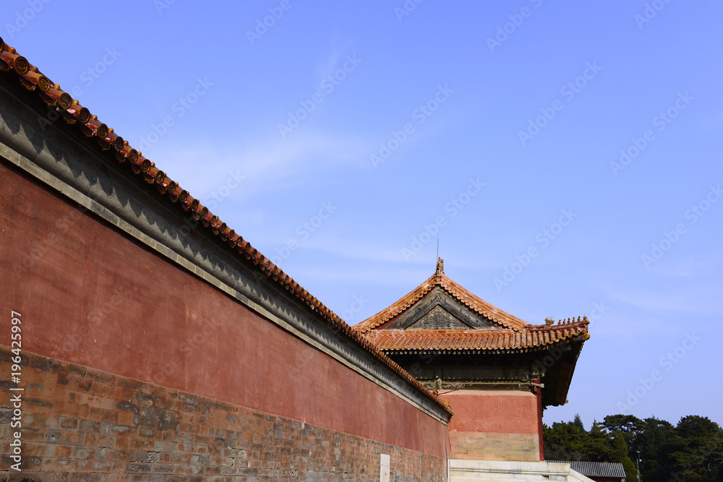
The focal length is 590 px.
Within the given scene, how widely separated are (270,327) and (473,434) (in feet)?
31.3

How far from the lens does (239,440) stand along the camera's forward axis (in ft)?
18.8

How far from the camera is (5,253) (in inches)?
137

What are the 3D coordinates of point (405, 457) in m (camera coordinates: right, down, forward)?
(0.83, 4.09, 11.10)

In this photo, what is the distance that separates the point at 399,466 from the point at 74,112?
8.90 metres

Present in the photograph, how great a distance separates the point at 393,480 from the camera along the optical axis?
10.3 m

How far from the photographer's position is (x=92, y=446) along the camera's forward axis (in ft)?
12.8

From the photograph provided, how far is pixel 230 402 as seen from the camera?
5.65 meters

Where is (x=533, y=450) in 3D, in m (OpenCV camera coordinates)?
(4.12, 5.03, 14.09)

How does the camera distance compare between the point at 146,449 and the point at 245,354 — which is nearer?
the point at 146,449

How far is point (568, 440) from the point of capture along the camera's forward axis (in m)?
59.5

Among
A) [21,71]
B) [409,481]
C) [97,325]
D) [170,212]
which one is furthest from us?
[409,481]

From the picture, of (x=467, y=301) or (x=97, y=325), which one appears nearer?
(x=97, y=325)

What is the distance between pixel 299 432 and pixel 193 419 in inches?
89.0

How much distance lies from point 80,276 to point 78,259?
0.11 m

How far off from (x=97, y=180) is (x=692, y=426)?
7821 cm

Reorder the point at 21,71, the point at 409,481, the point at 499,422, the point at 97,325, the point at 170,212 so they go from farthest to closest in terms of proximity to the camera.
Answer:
the point at 499,422 > the point at 409,481 > the point at 170,212 > the point at 97,325 > the point at 21,71

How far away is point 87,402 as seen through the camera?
12.8 ft

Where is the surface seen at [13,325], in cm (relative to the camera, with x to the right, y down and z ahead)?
(-205, 50, 346)

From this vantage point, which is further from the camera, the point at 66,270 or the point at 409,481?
the point at 409,481

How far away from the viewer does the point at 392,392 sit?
1071cm

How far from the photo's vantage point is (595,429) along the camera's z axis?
6388cm

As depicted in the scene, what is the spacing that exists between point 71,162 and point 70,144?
12 cm
